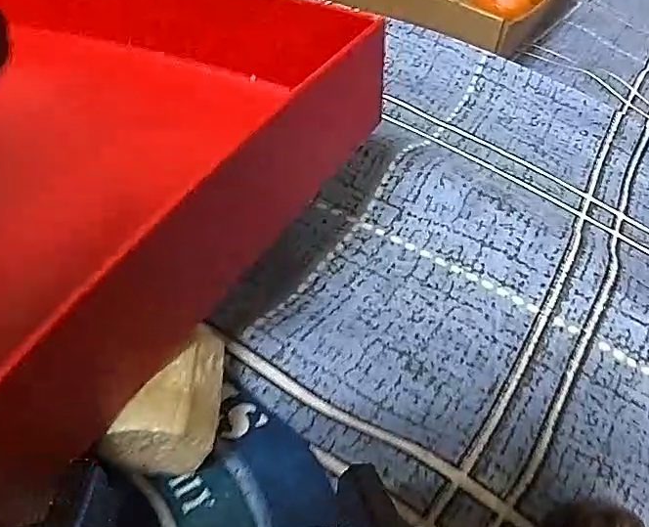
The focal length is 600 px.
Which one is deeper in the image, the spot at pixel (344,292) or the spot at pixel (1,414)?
I'd go with the spot at pixel (344,292).

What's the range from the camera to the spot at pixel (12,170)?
Estimated at 6.6 inches.

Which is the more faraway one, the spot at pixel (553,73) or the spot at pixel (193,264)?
It would be the spot at pixel (553,73).

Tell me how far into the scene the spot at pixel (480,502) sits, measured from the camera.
5.4 inches, roughly.

